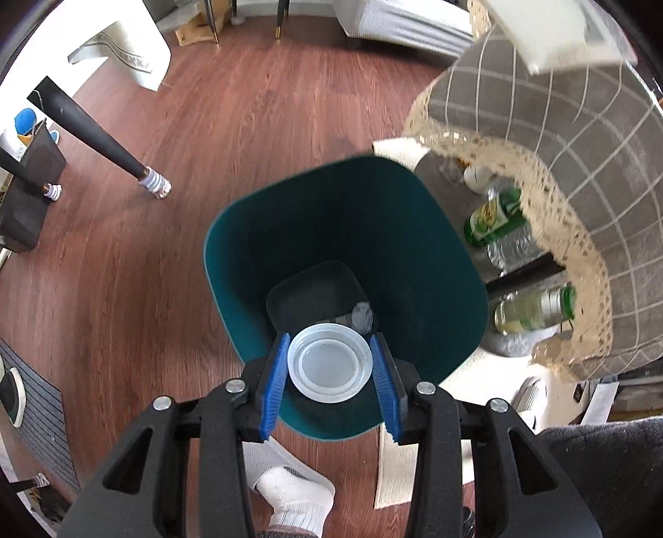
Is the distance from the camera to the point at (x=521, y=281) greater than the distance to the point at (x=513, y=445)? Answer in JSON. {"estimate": true}
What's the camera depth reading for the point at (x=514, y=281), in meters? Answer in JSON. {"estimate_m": 0.264}
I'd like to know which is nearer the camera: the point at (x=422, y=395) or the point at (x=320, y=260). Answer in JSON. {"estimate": "point at (x=422, y=395)"}
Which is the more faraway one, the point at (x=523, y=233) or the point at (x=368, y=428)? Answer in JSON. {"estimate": "point at (x=523, y=233)"}
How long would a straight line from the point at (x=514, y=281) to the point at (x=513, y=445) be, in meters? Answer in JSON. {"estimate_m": 0.288}
